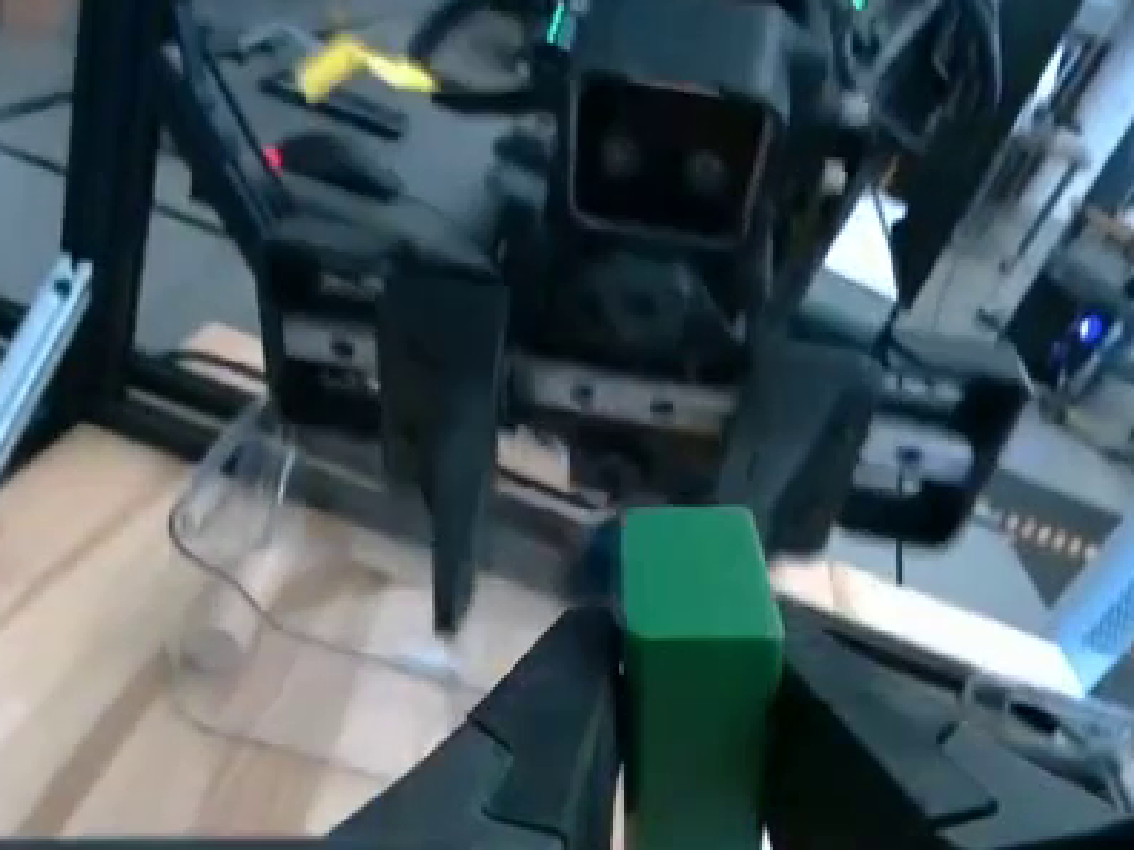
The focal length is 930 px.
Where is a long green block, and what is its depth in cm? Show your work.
Location: (705, 633)
Opposite edges: (628, 751), (763, 751)
Size in the image = 763 - 628 = 135 px
Physical size ≈ 1.3 cm
Distance = focal length × physical size / size in the image = 930 × 1.3 / 135 = 9.0 cm
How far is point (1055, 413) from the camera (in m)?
4.238
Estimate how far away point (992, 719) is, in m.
0.650
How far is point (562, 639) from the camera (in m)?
0.095
